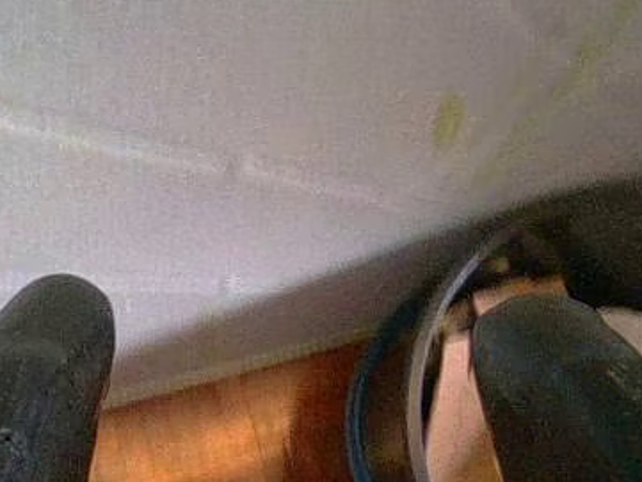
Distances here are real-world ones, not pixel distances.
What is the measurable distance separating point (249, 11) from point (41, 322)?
4.54 inches

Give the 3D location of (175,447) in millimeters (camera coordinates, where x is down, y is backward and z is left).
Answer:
(192, -648, 136)

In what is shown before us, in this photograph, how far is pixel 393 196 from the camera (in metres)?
0.338

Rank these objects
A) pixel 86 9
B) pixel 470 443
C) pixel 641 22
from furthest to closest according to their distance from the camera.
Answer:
1. pixel 470 443
2. pixel 641 22
3. pixel 86 9

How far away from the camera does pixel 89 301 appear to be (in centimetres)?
9.2

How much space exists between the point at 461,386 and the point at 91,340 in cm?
45.4

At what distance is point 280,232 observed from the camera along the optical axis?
32.9 centimetres

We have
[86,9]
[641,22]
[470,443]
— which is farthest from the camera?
[470,443]

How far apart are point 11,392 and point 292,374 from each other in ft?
2.077

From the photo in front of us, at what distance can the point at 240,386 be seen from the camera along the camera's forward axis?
675mm

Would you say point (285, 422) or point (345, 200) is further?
point (285, 422)

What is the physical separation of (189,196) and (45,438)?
196 millimetres

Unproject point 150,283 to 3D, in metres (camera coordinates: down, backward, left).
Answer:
(0.020, -0.333, 0.081)

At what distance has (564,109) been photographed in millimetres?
312

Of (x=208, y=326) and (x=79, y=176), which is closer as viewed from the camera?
(x=79, y=176)

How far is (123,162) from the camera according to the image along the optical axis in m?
0.218

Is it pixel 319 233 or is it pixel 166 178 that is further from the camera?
pixel 319 233

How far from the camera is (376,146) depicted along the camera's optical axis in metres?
0.278

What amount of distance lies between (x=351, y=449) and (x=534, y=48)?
1.053 ft

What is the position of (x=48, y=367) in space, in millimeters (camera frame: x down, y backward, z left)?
(13, -72, 28)

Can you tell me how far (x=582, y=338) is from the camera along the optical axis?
0.087m

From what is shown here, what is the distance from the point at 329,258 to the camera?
394 millimetres

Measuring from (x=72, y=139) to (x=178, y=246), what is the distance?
108 mm
